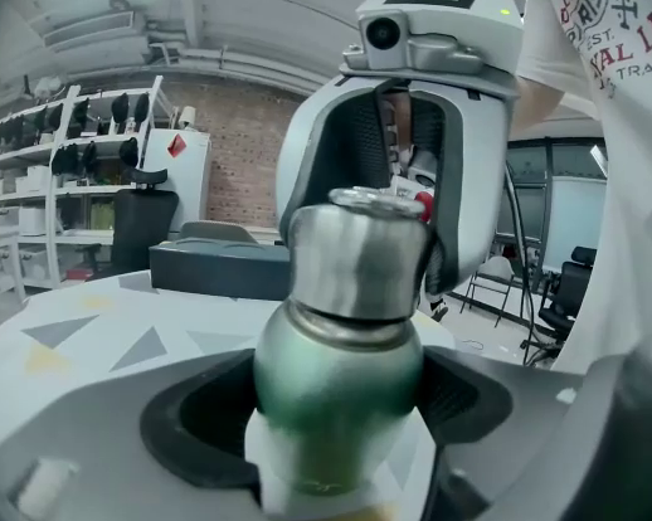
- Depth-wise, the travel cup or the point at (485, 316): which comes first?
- the travel cup
